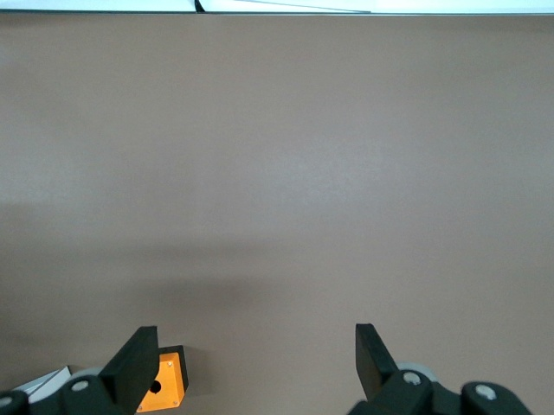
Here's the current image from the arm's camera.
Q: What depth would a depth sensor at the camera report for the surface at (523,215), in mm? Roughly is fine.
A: 603
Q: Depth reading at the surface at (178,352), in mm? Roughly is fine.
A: 598
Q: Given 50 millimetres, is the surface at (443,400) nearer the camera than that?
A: No.
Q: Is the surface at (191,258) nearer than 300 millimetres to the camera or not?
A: No.
